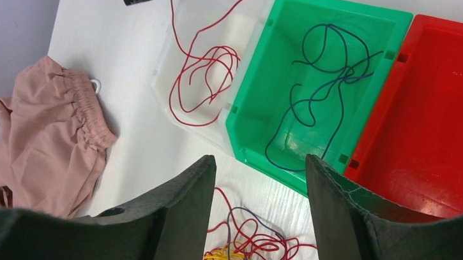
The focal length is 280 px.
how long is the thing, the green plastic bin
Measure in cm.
17.7 centimetres.
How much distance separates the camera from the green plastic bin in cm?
25.3 centimetres.
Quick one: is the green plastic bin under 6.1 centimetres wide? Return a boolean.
False
